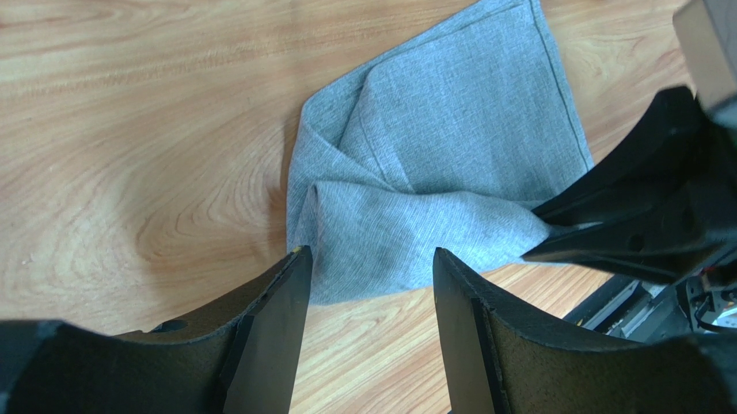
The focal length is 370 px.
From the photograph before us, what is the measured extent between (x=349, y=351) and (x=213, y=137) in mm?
127

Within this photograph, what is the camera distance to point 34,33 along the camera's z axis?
0.136 m

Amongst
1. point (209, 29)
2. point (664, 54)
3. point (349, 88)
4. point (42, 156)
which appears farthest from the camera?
point (664, 54)

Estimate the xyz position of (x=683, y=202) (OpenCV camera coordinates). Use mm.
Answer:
(118, -3, 141)

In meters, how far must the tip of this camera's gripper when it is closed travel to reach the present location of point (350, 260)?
0.025

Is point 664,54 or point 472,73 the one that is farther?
point 664,54

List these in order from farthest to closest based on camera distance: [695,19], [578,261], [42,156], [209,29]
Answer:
[578,261], [209,29], [42,156], [695,19]

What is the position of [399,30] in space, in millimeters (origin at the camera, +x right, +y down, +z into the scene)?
(15, -103, 212)

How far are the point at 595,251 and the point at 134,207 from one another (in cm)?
21.5

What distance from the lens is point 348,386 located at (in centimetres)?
19.9

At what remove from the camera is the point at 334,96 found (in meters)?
0.193

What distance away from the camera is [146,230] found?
0.153 meters

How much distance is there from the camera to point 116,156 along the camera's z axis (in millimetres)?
148

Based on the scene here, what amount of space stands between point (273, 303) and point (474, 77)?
203mm

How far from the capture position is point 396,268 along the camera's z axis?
0.178m

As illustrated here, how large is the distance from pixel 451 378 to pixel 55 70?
0.585 feet

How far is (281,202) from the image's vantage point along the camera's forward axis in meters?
0.181

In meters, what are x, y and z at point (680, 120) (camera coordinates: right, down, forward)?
(0.118, -0.035, 0.142)

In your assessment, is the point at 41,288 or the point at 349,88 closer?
the point at 41,288

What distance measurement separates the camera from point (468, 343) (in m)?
0.094

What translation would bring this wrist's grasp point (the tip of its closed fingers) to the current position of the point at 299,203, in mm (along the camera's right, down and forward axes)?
(-35, -22, 29)

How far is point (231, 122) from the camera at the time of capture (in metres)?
0.169

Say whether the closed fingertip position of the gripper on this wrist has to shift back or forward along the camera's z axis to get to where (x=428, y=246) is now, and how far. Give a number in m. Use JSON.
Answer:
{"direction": "forward", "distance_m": 0.032}

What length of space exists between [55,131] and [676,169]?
25.5 cm

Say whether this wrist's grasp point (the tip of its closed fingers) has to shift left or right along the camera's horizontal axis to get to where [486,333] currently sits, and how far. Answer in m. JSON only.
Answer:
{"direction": "right", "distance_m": 0.025}

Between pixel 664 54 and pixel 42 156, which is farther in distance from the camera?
pixel 664 54

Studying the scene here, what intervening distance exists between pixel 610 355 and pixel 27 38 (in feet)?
0.640
